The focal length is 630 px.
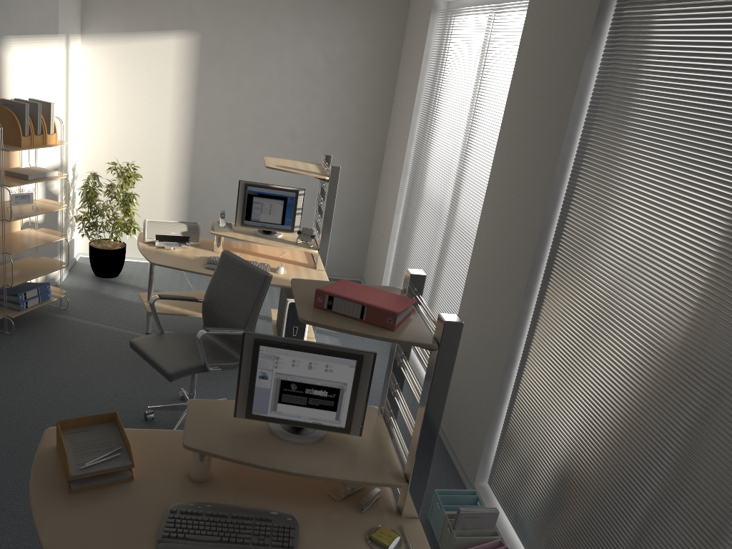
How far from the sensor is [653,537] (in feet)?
7.91

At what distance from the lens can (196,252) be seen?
4926 mm

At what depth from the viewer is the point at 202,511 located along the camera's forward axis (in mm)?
2260

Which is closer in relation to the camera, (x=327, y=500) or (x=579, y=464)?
(x=327, y=500)

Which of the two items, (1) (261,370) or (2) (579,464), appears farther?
(2) (579,464)

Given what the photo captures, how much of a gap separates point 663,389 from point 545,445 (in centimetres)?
94

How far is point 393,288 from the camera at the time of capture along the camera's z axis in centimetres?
267

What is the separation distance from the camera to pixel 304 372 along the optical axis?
2457 millimetres

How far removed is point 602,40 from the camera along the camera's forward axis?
9.94 ft

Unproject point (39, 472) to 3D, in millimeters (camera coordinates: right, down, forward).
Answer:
(-1214, 735, 2358)

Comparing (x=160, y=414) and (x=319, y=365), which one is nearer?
(x=319, y=365)

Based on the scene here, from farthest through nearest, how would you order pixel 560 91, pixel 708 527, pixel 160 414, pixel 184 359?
pixel 160 414, pixel 184 359, pixel 560 91, pixel 708 527

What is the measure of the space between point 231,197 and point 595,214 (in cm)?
439

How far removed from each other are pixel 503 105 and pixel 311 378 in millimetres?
2704

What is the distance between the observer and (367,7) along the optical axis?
6164 millimetres

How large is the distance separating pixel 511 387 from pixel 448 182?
191 cm

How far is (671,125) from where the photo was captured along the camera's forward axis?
2.52 meters

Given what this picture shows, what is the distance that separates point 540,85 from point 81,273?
15.1 ft

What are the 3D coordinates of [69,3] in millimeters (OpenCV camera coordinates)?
(-2475, -2266, 5296)

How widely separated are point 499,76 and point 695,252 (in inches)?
87.2

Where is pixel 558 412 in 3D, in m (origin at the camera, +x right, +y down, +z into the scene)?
(0.95, 0.68, 3.13)

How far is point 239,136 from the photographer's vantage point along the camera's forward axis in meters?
6.36

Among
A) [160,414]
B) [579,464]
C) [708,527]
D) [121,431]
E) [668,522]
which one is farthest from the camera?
[160,414]
